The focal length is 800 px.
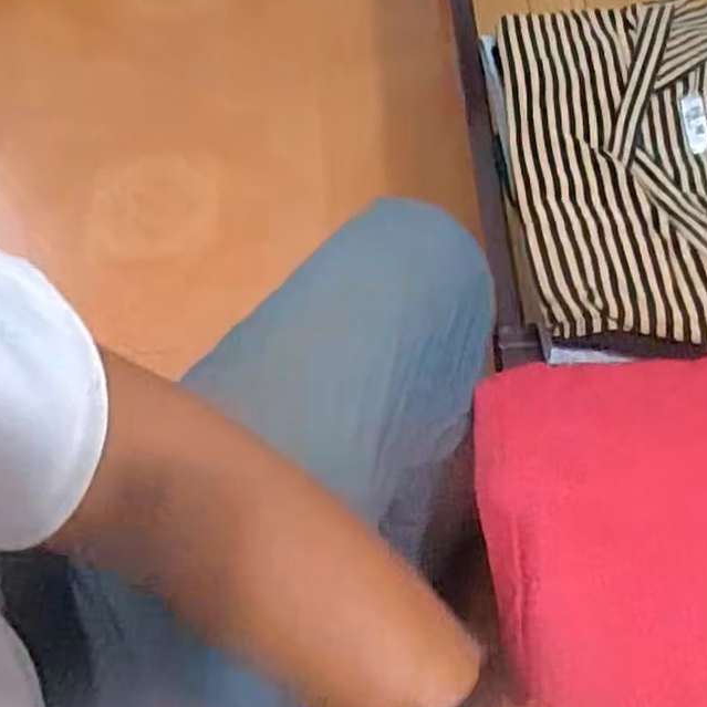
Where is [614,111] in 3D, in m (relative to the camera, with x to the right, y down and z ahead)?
(0.197, -0.183, 0.588)

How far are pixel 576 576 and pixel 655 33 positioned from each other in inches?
17.20

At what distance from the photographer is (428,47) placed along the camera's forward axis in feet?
5.401

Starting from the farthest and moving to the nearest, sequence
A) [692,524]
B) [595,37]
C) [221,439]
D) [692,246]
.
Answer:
[595,37], [692,246], [692,524], [221,439]

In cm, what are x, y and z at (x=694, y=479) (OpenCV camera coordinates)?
(20.9, 7.8, 47.7)

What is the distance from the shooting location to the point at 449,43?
160.3 centimetres

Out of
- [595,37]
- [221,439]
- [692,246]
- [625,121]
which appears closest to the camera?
[221,439]

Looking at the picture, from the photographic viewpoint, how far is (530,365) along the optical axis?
1.752 ft

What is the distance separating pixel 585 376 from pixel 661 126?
21.1 centimetres

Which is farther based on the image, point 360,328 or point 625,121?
point 625,121

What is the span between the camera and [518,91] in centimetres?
62.7

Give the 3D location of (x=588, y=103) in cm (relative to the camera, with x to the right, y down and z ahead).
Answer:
(17.9, -19.1, 59.9)

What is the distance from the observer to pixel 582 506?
48.2cm

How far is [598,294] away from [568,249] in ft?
0.149

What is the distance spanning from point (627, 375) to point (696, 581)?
0.441 ft

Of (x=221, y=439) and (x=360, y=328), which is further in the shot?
(x=360, y=328)

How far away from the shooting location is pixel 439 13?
1.573 m

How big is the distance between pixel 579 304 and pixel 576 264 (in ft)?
0.110

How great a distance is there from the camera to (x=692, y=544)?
467mm

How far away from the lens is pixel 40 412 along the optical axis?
279 millimetres

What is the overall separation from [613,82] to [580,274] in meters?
0.191

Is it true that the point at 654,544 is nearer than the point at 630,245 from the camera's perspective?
Yes

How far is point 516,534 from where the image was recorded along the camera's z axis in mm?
480
